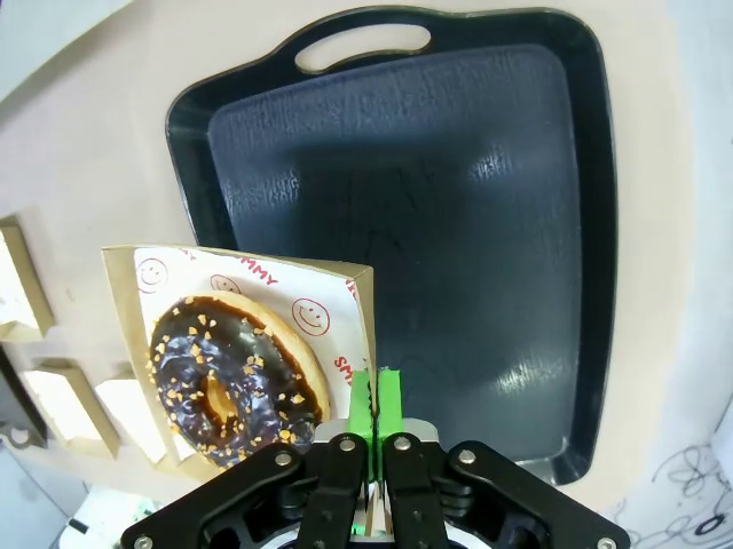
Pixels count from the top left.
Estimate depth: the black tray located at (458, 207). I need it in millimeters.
265 mm

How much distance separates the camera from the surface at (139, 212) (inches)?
12.2 in

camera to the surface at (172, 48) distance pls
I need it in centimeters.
24.8 cm

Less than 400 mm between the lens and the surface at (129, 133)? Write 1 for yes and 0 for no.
1

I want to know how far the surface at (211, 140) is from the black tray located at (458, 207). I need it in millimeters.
181 mm

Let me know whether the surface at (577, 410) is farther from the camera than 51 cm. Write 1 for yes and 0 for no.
0

